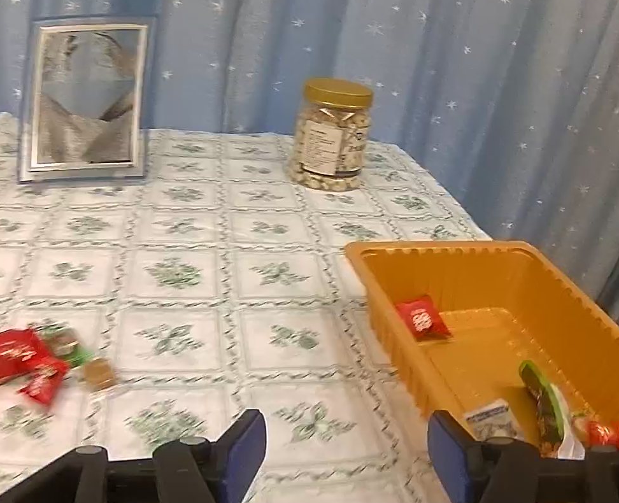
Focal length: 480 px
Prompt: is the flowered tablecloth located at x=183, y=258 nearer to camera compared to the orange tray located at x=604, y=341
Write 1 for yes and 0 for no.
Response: 0

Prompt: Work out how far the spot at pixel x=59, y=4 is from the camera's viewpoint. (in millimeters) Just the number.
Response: 675

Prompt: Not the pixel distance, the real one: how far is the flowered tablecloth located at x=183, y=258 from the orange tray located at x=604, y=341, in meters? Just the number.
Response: 0.395

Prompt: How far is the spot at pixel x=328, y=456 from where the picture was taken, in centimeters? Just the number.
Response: 28.7

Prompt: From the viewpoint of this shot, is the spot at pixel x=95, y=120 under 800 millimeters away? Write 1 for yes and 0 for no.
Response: 1

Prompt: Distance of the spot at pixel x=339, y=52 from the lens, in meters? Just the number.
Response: 0.834

